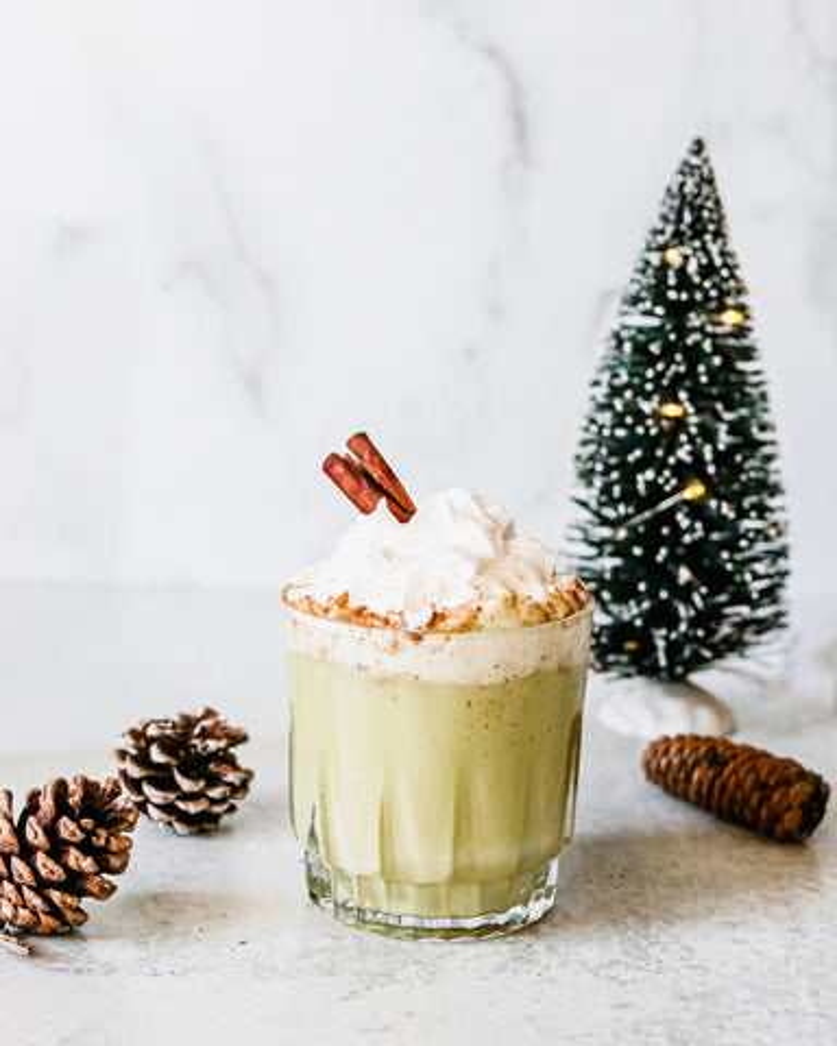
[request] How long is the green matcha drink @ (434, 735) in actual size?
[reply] It comes to about 11.9 centimetres.
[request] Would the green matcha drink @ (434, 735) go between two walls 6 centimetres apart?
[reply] no
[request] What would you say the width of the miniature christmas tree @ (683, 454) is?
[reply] Around 6.9 centimetres, I'd say.
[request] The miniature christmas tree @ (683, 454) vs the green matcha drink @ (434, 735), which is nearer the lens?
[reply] It's the green matcha drink.
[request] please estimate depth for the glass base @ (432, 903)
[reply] Depth: 60.1 centimetres.
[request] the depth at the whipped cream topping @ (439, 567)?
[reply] Depth: 59.2 centimetres.
